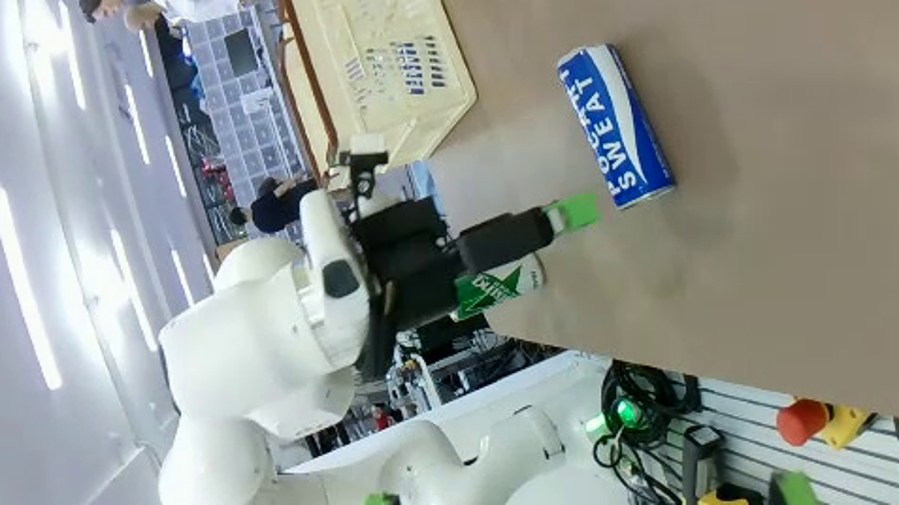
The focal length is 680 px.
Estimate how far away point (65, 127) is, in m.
2.925
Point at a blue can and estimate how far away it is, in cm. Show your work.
Location: (615, 129)
Edge pixels: (582, 49), (647, 198)
Size in the image = √((647 - 582)² + (198 - 49)²) = 163 px
Physical size ≈ 12.7 cm
Depth = focal length × physical size / size in the image = 680 × 12.7 / 163 = 53.0 cm
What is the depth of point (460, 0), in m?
0.776
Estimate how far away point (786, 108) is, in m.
0.389
